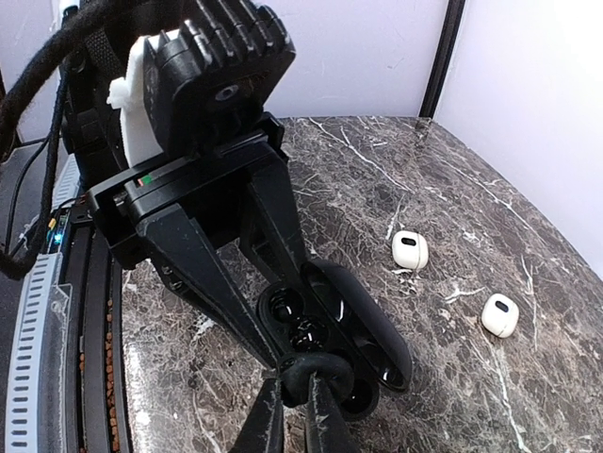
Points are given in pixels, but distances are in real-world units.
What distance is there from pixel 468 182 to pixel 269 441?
600mm

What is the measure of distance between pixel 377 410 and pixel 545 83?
2.145 feet

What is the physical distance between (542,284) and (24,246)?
2.328ft

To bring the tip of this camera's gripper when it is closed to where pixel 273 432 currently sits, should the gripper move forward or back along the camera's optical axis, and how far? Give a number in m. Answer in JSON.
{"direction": "back", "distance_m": 0.029}

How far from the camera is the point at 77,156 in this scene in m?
0.363

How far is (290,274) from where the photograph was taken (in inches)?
5.29

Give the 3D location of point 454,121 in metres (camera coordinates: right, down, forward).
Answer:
(0.416, -0.272, 0.729)

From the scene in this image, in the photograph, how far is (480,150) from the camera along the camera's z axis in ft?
2.187

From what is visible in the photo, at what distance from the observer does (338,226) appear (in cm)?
41.0

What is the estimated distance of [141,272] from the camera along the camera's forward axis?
12.72 inches

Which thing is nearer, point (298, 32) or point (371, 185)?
point (371, 185)

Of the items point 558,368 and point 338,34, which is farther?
point 338,34

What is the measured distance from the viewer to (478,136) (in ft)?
2.191

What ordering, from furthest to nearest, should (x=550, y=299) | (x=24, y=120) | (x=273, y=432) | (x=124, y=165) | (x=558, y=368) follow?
(x=24, y=120) → (x=550, y=299) → (x=558, y=368) → (x=124, y=165) → (x=273, y=432)

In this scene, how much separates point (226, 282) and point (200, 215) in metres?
0.038

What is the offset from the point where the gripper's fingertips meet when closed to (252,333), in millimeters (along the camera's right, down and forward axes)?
(-16, -11, 27)

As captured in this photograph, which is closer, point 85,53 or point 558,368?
point 85,53

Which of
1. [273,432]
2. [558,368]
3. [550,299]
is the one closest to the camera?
[273,432]

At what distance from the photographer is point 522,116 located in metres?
0.536

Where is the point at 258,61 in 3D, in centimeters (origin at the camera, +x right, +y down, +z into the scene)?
(-0.8, -3.8, 6.8)

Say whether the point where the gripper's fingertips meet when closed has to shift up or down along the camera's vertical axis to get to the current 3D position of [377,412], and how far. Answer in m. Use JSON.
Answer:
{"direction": "down", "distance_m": 0.107}

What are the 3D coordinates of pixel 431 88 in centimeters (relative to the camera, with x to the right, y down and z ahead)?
(37.1, -36.8, 75.0)

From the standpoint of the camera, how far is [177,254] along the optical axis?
0.383ft

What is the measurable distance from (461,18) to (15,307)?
1006 millimetres

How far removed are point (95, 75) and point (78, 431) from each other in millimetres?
277

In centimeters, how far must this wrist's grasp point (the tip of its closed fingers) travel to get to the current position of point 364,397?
3.8

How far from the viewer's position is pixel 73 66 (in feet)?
0.537
